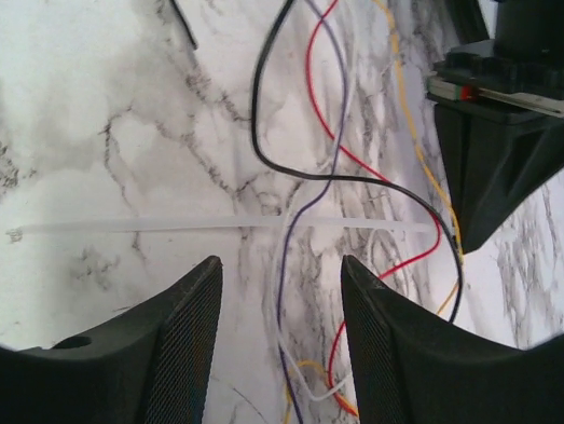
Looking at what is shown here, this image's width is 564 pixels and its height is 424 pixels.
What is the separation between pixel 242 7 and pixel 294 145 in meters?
0.072

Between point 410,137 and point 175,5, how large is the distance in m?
0.179

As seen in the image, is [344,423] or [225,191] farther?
[344,423]

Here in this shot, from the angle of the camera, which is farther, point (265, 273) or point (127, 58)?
point (265, 273)

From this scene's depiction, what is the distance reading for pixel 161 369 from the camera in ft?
0.261

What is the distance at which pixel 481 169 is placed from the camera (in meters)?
0.199

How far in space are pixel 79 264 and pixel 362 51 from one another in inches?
8.42

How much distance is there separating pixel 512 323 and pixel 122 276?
34.1cm

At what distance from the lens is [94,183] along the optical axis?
0.150m

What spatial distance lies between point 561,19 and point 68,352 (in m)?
0.204

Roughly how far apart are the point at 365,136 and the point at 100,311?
0.180 metres

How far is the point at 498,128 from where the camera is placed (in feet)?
0.594

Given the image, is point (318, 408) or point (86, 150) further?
point (318, 408)

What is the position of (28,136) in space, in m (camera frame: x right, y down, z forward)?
(-0.083, -0.025, 0.139)

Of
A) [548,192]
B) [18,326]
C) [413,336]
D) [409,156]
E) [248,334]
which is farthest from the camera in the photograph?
[548,192]

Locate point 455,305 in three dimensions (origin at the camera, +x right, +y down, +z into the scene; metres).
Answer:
(0.125, 0.068, 0.301)

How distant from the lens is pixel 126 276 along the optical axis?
153 millimetres

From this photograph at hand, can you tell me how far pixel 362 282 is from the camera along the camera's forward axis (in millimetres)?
121

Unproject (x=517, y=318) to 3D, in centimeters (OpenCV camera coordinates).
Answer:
(21.0, 9.5, 37.0)

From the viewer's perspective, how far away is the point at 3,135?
0.441 feet

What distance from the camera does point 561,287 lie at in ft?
1.497

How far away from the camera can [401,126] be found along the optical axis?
28.9 cm

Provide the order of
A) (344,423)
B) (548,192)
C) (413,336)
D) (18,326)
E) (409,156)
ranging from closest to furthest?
(413,336) → (18,326) → (344,423) → (409,156) → (548,192)
